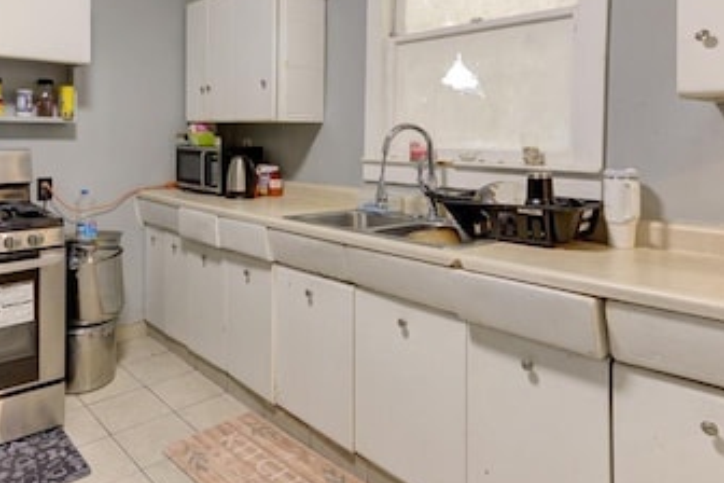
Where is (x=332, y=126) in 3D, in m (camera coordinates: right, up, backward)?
(-0.17, 0.61, -2.82)

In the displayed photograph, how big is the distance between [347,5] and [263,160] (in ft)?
3.37

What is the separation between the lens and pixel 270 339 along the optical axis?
2.30 metres

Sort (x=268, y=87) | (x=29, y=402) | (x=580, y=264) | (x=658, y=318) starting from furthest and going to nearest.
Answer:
1. (x=268, y=87)
2. (x=29, y=402)
3. (x=580, y=264)
4. (x=658, y=318)

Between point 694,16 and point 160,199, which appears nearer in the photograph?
point 694,16

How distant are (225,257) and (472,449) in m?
1.28

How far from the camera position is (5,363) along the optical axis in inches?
78.8

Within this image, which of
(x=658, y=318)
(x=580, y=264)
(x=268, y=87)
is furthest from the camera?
(x=268, y=87)

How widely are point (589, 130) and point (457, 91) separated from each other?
577 mm

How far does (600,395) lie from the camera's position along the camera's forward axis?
1.49m

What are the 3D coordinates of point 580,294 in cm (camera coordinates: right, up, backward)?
(49, -11, -145)

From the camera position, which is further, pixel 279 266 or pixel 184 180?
pixel 184 180

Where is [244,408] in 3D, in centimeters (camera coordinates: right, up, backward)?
(-55, -73, -252)

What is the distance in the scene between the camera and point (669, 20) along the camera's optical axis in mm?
1805

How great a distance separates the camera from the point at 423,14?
2455mm

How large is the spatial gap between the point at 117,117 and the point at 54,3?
2.46 feet

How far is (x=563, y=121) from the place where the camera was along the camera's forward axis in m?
2.11

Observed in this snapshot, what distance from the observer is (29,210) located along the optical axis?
222 cm

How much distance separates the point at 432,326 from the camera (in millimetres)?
1780

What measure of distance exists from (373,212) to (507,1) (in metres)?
1.03

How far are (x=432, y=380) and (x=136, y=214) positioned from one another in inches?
80.3

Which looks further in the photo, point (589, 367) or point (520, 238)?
point (520, 238)

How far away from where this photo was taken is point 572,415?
1546 mm
